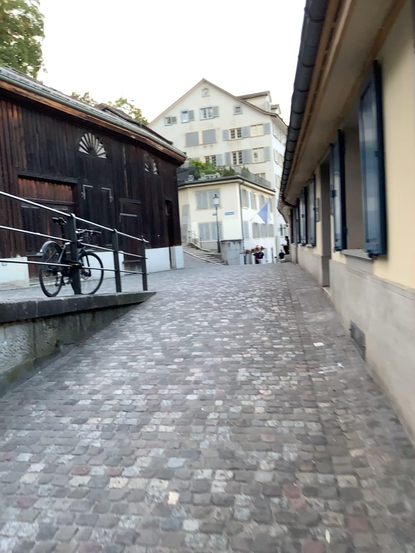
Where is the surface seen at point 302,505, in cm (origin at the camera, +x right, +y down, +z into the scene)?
(45, 111, 217)

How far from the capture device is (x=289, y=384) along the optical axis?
144 inches

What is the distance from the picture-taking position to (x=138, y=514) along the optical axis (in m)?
2.18

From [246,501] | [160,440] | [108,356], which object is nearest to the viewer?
[246,501]

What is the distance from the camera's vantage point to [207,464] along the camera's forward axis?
2566 mm

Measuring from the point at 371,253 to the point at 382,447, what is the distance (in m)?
1.26

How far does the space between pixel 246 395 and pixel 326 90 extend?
2617mm

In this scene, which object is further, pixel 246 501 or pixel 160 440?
pixel 160 440

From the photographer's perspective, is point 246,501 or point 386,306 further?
point 386,306

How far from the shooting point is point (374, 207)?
308cm

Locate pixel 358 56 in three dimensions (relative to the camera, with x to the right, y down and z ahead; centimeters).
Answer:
(105, -148, 318)

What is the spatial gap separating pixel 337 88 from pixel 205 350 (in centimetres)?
272

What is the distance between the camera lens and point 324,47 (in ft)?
10.3

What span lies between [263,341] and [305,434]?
2.11m

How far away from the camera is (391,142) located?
9.02 feet

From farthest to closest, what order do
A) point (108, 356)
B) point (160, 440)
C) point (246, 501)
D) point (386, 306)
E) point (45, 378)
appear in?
1. point (108, 356)
2. point (45, 378)
3. point (386, 306)
4. point (160, 440)
5. point (246, 501)

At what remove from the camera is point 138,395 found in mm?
3598

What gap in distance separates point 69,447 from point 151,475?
658 millimetres

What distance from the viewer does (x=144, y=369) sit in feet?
13.8

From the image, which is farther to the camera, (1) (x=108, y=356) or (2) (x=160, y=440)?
(1) (x=108, y=356)

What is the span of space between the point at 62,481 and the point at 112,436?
51 cm

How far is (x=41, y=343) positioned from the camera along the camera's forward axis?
4.45 m

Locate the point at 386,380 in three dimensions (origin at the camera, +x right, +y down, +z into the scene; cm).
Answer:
(121, 74, 309)
